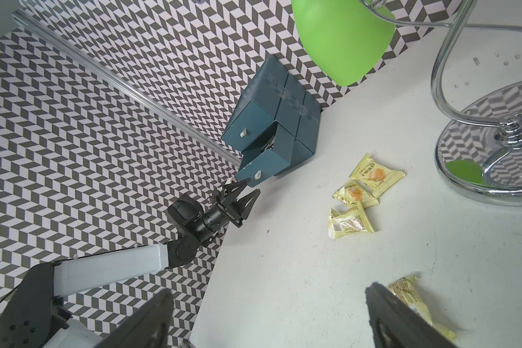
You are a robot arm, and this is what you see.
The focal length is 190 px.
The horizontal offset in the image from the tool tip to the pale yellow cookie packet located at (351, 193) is 6.4 inches to the right.
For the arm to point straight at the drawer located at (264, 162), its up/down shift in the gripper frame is 4.1 inches down.
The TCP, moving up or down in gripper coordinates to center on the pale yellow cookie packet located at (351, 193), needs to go 3.4 inches down.
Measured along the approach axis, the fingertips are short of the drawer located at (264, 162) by 16.9 inches.
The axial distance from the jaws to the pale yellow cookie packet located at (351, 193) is 9.4 inches.
